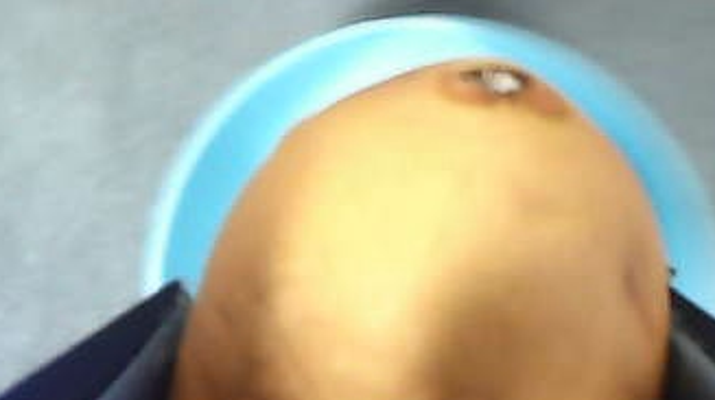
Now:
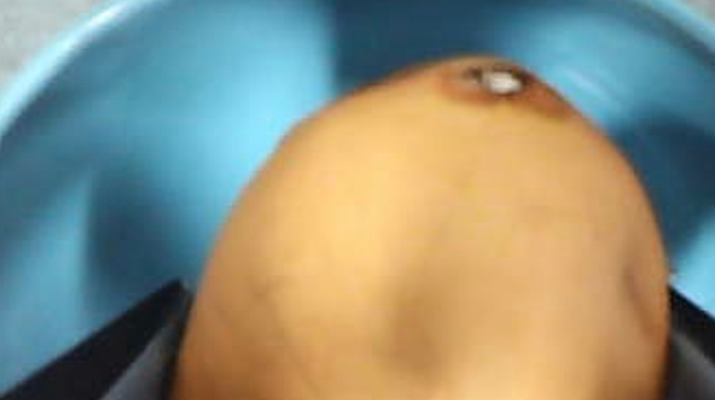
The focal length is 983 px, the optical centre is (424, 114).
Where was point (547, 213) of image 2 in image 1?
moved
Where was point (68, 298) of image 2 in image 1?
hidden
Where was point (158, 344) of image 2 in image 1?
on the gripper
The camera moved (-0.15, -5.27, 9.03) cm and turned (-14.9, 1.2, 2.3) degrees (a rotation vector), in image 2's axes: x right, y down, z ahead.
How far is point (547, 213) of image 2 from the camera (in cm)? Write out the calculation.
Match in image 1: it moved, so can't triangulate
Depth by eye ≈ 9.5 cm
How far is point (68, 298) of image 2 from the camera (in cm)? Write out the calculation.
Match in image 1: hidden, so can't triangulate
Depth by eye ≈ 14.1 cm
